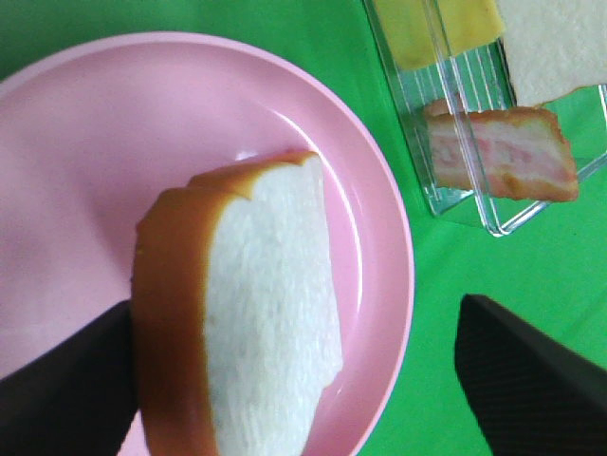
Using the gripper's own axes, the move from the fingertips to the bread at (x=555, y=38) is fifteen centimetres right, seven centimetres up and nineteen centimetres forward.
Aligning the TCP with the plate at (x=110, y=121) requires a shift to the left.
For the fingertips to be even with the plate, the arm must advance eight centimetres.
